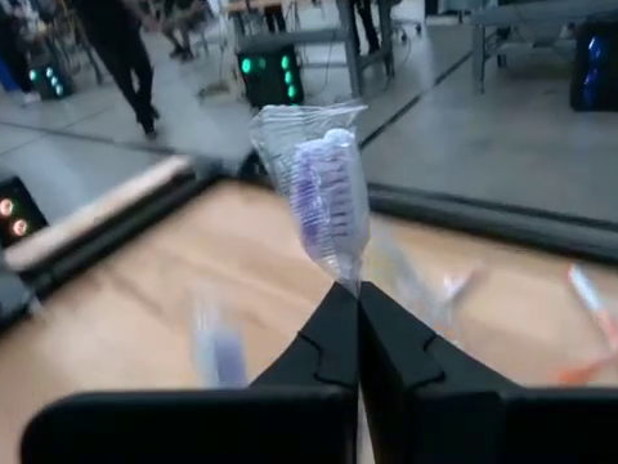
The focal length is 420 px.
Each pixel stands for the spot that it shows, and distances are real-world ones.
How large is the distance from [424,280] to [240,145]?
280.7 centimetres

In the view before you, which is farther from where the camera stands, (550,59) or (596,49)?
(550,59)

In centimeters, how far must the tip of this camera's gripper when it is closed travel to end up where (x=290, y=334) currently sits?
28.0

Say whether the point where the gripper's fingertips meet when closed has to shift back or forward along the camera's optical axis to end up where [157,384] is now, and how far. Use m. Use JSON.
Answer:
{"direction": "forward", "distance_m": 0.254}

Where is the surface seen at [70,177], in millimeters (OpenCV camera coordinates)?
(-1785, -410, 3155)

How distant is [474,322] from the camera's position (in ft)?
1.122

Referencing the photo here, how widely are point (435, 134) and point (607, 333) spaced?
2.412 meters

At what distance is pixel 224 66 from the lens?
189.86 inches

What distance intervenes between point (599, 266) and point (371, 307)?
1.193 feet

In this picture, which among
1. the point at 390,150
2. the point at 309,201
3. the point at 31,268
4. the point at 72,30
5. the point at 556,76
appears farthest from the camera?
the point at 72,30

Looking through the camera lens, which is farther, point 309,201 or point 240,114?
point 240,114

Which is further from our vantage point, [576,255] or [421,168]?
[421,168]

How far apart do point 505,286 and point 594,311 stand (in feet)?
0.223

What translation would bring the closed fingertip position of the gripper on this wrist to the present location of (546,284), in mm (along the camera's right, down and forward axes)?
(193, 28, 248)

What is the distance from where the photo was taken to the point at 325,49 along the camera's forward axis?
3.392 meters

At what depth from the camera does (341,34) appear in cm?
306.9

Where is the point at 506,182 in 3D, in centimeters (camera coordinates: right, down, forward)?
(95.2, -23.9, 198.7)

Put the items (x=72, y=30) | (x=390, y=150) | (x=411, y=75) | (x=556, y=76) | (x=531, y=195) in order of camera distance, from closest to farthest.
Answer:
1. (x=531, y=195)
2. (x=390, y=150)
3. (x=556, y=76)
4. (x=411, y=75)
5. (x=72, y=30)

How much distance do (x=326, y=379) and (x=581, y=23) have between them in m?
2.851

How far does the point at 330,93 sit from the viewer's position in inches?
136.08

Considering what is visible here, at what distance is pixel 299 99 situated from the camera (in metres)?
3.465

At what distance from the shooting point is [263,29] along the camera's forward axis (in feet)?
12.028

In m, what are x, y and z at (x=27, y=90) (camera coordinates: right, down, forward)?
(-3.246, -1.629, 4.859)

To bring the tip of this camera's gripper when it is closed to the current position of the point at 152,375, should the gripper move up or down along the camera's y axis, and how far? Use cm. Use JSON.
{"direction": "down", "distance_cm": 10.9}

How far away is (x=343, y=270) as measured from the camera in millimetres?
107

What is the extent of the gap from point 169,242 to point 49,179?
10.511 ft

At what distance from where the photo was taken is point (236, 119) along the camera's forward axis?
138.07 inches
